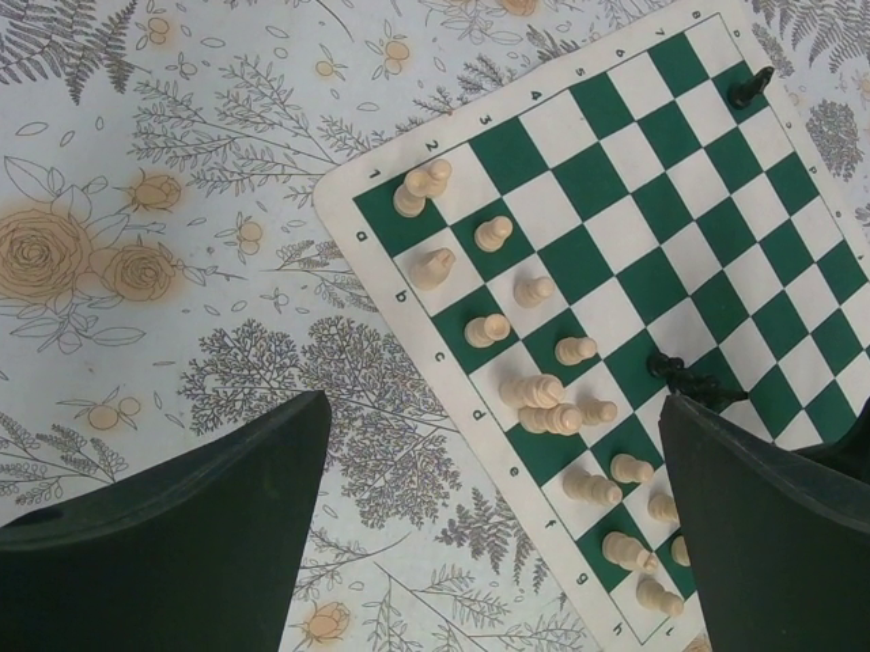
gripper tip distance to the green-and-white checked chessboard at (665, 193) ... 26.9 cm
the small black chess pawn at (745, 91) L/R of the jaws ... right
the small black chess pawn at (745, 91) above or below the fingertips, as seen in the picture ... above
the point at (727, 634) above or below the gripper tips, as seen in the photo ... below
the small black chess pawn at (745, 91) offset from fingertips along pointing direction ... 29.5 cm
